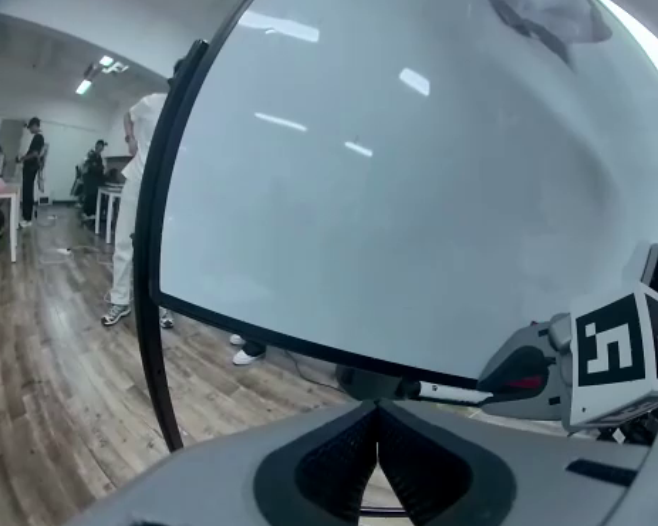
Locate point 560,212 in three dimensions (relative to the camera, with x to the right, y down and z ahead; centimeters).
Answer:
(28.1, -7.7, 17.5)

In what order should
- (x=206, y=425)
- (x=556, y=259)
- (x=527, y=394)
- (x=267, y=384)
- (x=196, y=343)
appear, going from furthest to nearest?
(x=196, y=343)
(x=267, y=384)
(x=206, y=425)
(x=556, y=259)
(x=527, y=394)

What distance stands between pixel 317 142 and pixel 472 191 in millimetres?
165

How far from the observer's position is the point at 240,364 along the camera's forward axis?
1271 millimetres

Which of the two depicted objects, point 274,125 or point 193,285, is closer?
point 274,125

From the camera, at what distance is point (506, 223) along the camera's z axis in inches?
7.49

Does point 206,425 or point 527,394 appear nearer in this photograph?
point 527,394

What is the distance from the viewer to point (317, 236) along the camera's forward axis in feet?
0.723

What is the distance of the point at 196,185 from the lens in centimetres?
22.8

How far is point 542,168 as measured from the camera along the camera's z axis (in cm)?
17.2

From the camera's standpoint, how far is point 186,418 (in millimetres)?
821

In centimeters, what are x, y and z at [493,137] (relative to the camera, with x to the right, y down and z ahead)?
(17.0, -14.6, 17.8)

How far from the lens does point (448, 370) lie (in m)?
0.224

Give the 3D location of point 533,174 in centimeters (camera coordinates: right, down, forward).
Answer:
(22.8, -11.5, 17.6)

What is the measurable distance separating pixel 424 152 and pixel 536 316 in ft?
0.834

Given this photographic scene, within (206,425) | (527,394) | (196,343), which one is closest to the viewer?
(527,394)

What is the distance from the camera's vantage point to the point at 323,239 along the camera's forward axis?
8.66 inches

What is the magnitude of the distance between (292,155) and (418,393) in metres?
0.292

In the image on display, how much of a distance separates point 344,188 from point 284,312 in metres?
0.145

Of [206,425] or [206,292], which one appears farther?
[206,425]

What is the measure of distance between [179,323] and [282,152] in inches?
68.89

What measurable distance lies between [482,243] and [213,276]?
0.995 ft

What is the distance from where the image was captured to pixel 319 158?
0.208m
